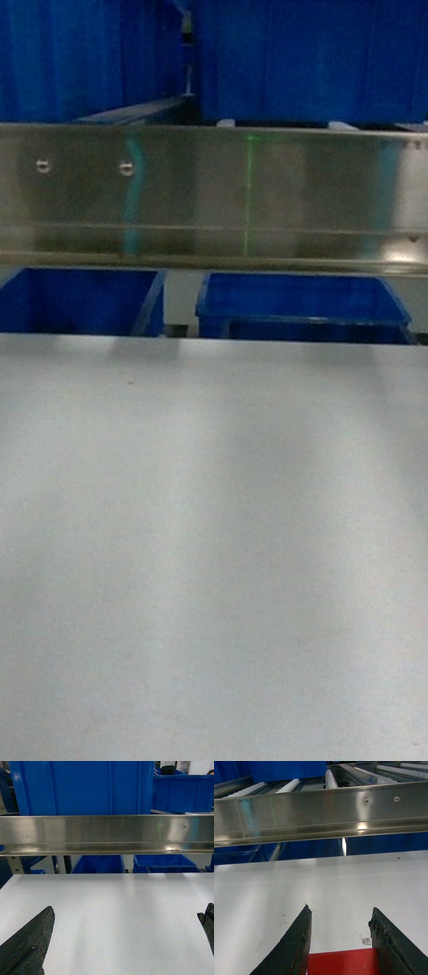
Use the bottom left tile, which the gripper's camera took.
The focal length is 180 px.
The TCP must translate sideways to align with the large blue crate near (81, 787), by 81 millimeters left.
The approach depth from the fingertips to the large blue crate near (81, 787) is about 380 millimeters.
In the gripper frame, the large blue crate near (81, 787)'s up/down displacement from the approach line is 27 millimeters up.
